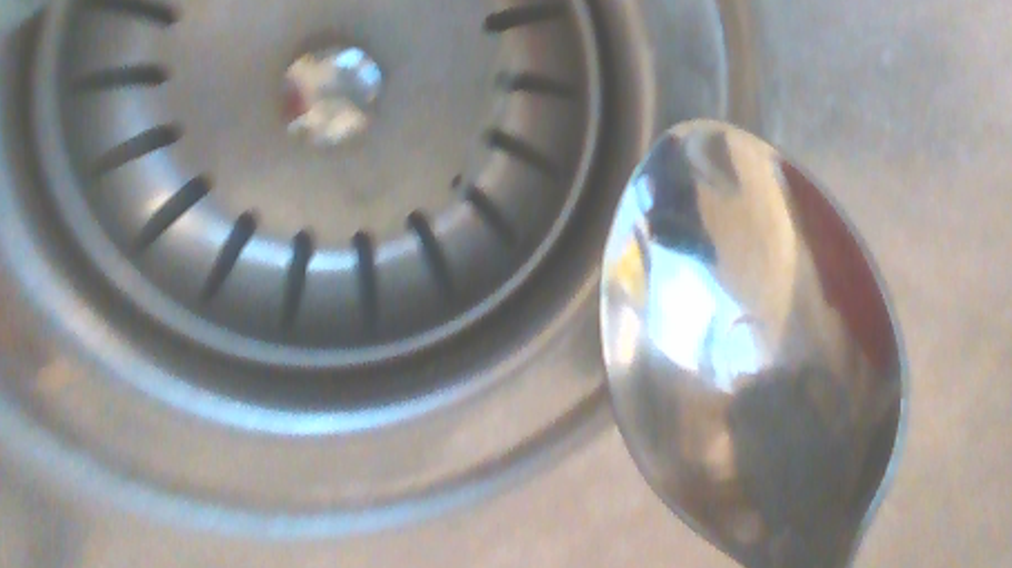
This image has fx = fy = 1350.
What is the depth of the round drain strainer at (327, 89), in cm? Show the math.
True span ≈ 7.6 cm
Edge pixels: (39, 89), (598, 89)
Span in the image = 598 - 39 = 559 px
Distance from the camera = focal length · true span / span in the image = 1350 · 7.6 / 559 = 18.4 cm
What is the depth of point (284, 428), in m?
0.195
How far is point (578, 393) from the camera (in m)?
0.198
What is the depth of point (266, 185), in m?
0.201
